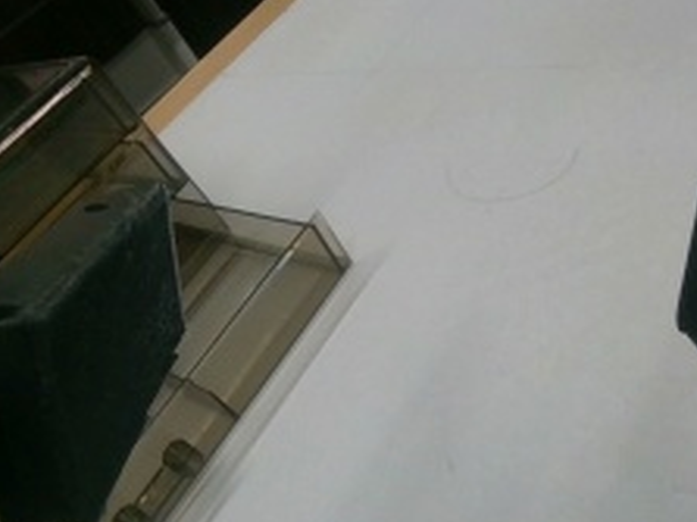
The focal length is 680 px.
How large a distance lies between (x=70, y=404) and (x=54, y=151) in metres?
0.23

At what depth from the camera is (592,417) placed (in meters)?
0.19

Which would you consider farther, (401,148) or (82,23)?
(82,23)

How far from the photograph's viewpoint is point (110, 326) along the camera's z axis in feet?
0.28

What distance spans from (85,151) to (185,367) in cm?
9.8

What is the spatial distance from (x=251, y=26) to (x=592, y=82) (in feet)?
1.19

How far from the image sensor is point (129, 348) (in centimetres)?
9.0

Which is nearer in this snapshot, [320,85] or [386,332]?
[386,332]

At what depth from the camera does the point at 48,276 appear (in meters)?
0.08

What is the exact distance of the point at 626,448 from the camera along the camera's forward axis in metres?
0.18

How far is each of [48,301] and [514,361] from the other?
16.7cm

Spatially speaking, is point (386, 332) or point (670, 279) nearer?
point (670, 279)

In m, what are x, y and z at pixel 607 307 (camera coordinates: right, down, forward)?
(0.083, 0.015, 0.211)

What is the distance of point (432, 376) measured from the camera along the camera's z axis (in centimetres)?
22.6

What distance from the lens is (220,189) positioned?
0.38 meters

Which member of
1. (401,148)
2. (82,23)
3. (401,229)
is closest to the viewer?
(401,229)

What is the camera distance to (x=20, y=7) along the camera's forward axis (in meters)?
1.51

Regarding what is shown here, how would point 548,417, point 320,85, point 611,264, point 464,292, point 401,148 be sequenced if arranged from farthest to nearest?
point 320,85 > point 401,148 > point 464,292 > point 611,264 > point 548,417

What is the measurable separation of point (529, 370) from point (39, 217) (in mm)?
197

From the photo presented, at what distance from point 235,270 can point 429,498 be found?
0.508 feet

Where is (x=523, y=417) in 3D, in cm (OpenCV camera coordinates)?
(5.3, 4.7, 19.9)

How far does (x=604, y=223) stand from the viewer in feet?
0.77

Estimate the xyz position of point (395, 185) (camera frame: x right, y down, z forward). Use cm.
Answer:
(2.2, -3.4, 30.8)
